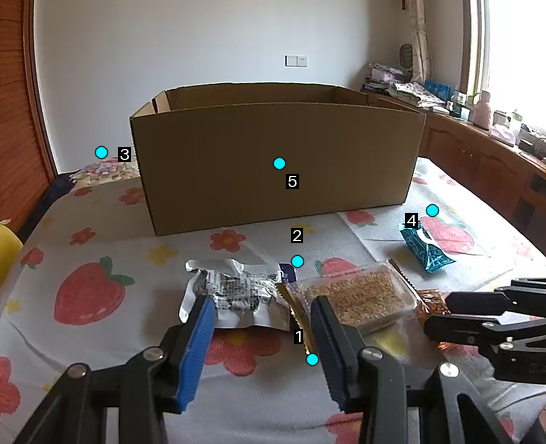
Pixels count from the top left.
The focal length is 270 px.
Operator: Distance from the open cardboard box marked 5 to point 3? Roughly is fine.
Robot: 200 centimeters.
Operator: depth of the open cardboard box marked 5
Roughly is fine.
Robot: 24 centimeters.
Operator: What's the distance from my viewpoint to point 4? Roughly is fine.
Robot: 31 centimeters.
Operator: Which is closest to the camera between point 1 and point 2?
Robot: Point 1.
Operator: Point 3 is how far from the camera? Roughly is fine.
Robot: 168 centimeters.
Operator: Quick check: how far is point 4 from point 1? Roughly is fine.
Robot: 27 centimeters.
